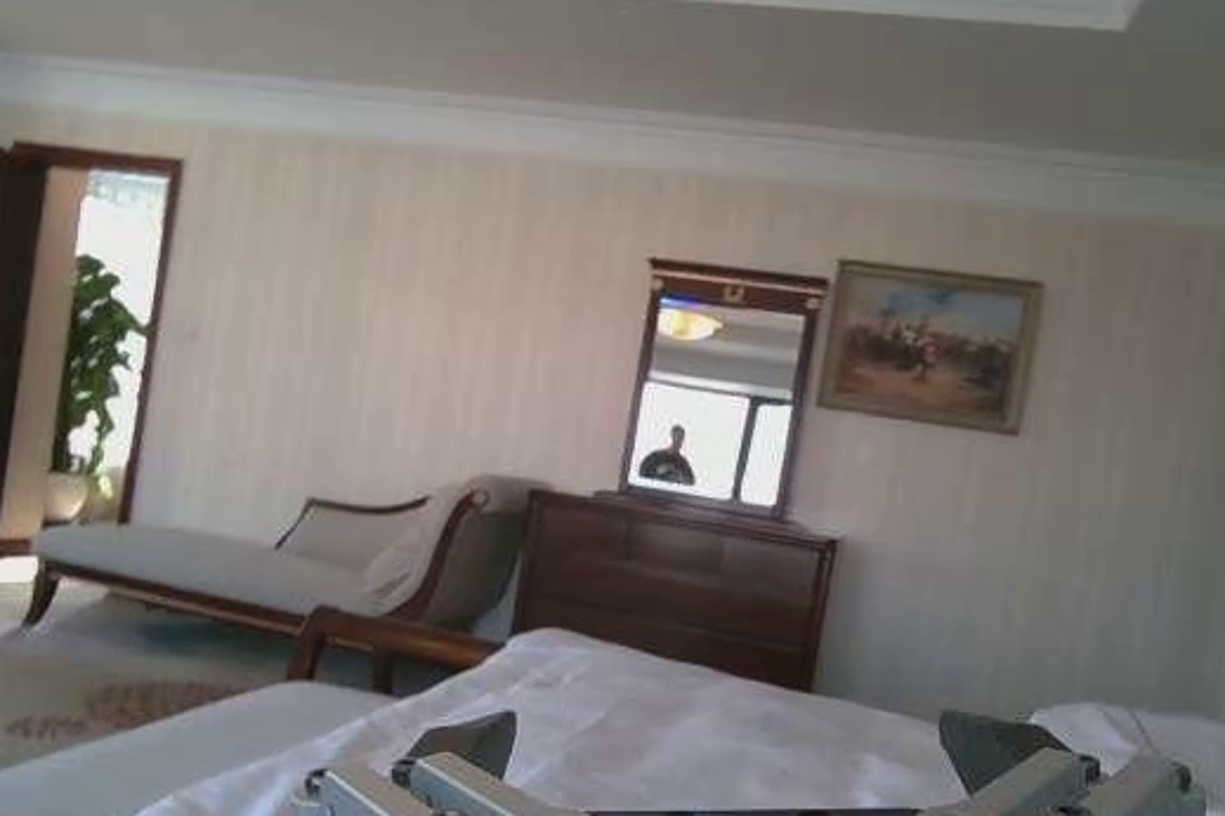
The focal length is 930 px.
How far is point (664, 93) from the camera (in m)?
3.634
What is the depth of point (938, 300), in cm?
371.1
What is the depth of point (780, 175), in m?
3.832
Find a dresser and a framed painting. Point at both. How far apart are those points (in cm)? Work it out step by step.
Dresser: pixel (678, 581), depth: about 343.9 cm
Framed painting: pixel (928, 345), depth: about 371.9 cm
Difference across the image: about 136.3 cm
Depth difference = 371.9 - 343.9 = 28.0 cm
Straight-line distance = sqrt(difference across the image^2 + depth difference^2) = sqrt(136.3^2 + 28.0^2) = 139.1 cm
